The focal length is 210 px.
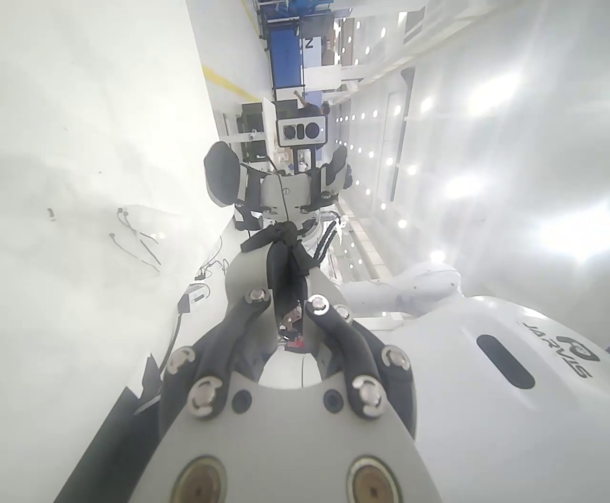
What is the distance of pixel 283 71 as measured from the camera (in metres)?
5.07

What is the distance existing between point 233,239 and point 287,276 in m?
2.50

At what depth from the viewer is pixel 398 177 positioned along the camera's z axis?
5.46 meters

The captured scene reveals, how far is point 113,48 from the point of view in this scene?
11.08 inches

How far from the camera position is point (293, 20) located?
460.7cm

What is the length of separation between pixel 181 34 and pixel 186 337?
1.51 m

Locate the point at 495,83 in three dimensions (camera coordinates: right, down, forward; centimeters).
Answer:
(335.8, -277.0, 353.5)

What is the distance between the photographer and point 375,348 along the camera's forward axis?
7.6 centimetres

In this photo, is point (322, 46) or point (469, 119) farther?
point (322, 46)

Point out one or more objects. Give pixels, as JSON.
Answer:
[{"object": "black zip tie", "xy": [258, 242]}]

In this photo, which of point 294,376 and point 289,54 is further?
point 289,54

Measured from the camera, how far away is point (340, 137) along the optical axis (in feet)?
22.07

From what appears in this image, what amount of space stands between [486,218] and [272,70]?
5.51 m

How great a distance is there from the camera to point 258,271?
0.12 m

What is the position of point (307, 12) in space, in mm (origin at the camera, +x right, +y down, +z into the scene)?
(293, -5050, 4528)

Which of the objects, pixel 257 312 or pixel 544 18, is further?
pixel 544 18

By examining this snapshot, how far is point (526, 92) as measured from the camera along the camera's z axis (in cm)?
321.7

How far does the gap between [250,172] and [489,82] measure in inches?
217.26
